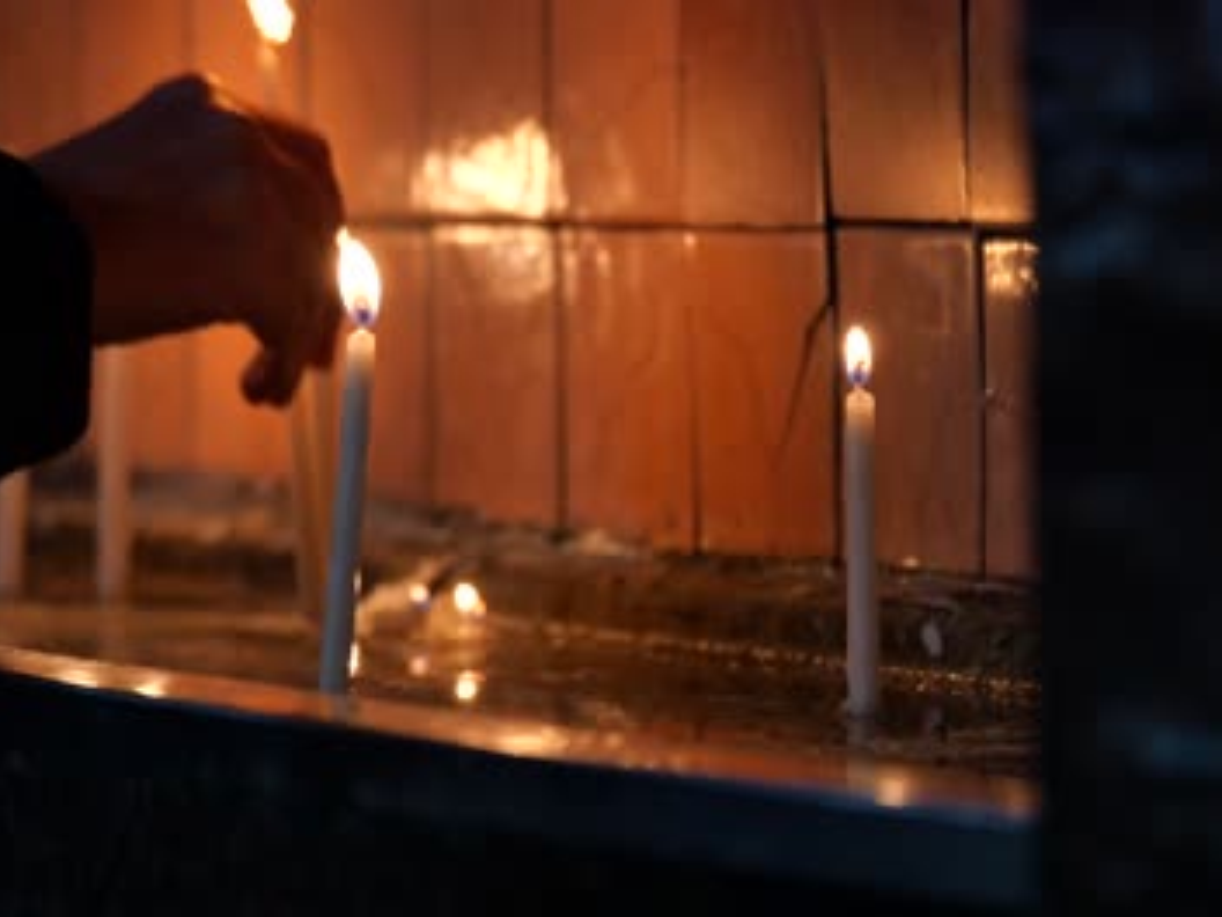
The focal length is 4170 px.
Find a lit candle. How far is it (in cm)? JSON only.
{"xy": [348, 456], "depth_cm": 163.7}
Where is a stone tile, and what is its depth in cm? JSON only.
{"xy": [921, 387], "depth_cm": 190.3}
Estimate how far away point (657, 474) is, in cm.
205.4
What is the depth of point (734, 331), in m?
1.993
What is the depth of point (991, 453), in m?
1.882
